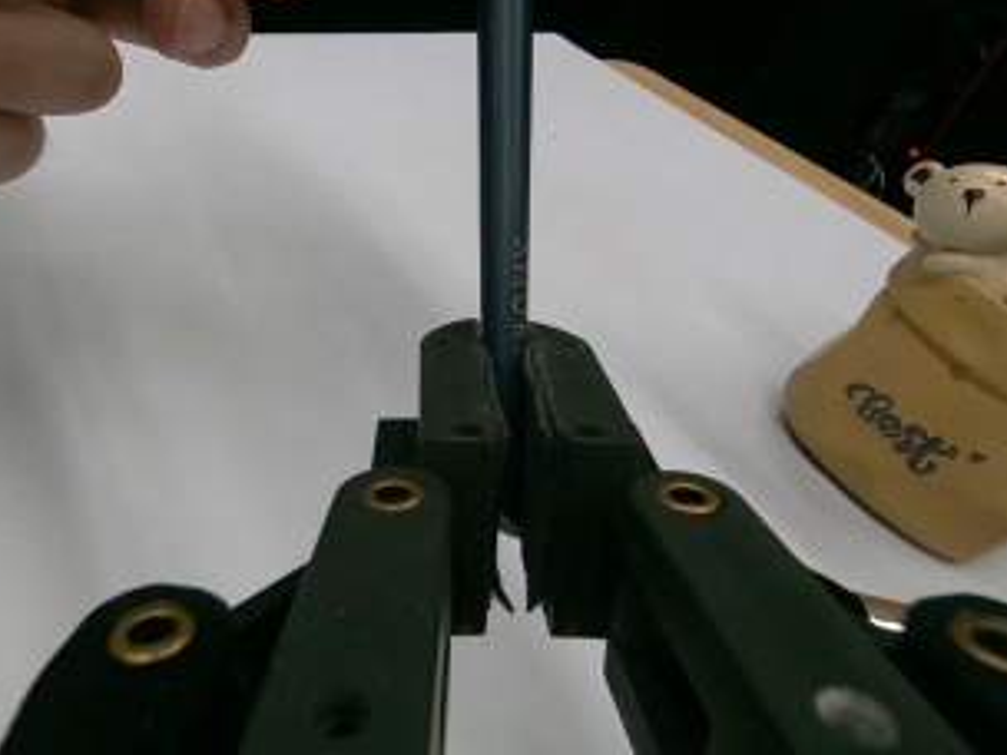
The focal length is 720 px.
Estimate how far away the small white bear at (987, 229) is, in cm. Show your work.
Actual size ≈ 3.2 cm
Opposite edges: (986, 168), (990, 291)
Size in pixels = √((990 - 986)² + (291 - 168)²) = 123 px
Depth = focal length × actual size / size in pixels = 720 × 3.2 / 123 = 18.7 cm
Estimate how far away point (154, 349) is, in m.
0.225
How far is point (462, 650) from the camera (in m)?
0.168
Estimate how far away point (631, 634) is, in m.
0.074
